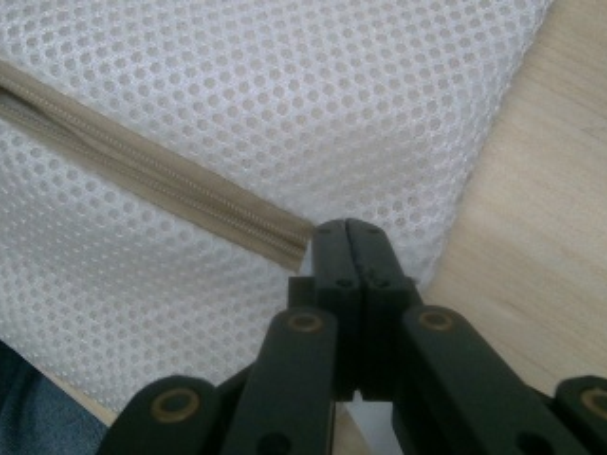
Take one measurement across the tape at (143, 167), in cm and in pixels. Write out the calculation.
Physical size ≈ 1.5 cm
Edges: (85, 165), (109, 120)
Size in the image = √((109 − 85)² + (165 − 120)²) = 51 px
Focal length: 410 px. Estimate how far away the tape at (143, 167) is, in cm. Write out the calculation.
Depth = focal length × physical size ÷ size in the image = 410 × 1.5 ÷ 51 = 12.1 cm
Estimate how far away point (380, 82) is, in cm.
11.1
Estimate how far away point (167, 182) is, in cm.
11.7
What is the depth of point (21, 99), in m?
0.124
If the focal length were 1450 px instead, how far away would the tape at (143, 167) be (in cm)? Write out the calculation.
Depth = focal length × physical size ÷ size in the image = 1450 × 1.5 ÷ 51 = 42.6 cm
